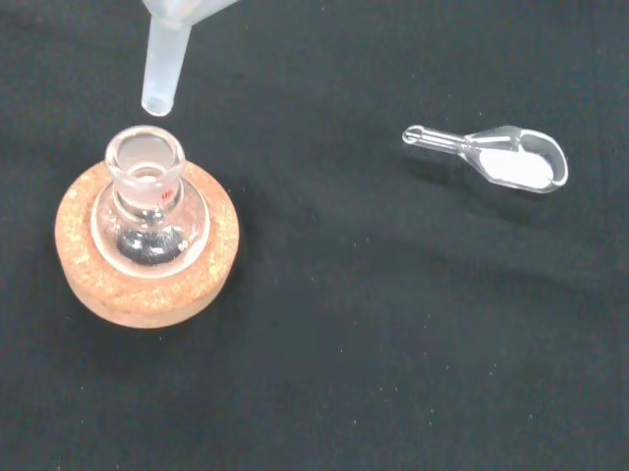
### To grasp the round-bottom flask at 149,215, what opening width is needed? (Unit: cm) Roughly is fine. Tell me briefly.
In reality, the round-bottom flask at 149,215 is 5 centimetres wide.

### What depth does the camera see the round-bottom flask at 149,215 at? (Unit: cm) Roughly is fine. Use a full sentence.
The distance between the camera and the round-bottom flask at 149,215 comes out to 24 centimetres.

